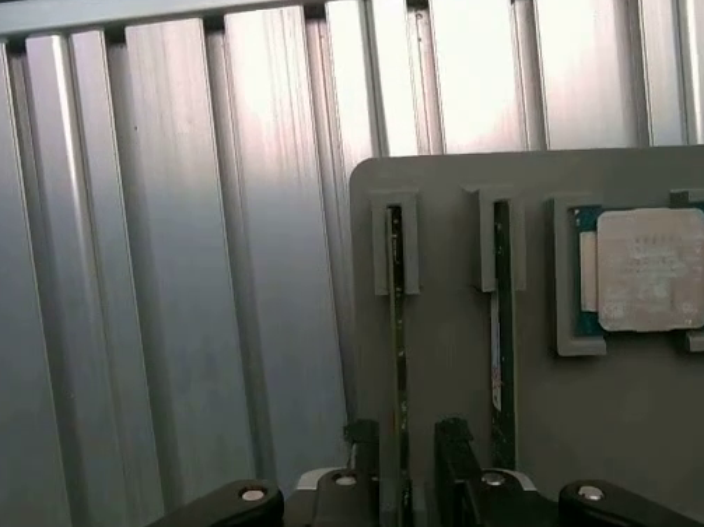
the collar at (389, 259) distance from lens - can't see any collar
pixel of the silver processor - (652, 271)
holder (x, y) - (449, 383)
